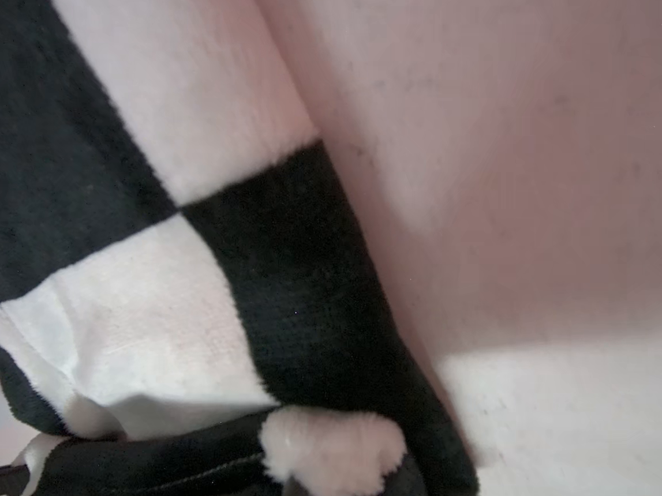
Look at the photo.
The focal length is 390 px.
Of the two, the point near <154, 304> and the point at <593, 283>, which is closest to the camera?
the point at <593, 283>

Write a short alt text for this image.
Plush black and white checkered fabric on a pale surface.

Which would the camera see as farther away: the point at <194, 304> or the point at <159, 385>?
the point at <159, 385>

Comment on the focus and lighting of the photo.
Slightly blurry, with dim, uneven lighting and soft shadows.

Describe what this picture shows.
A fuzzy black and white checkered fabric item, with a folded part along the bottom, lies against a plain pale pinkish surface.

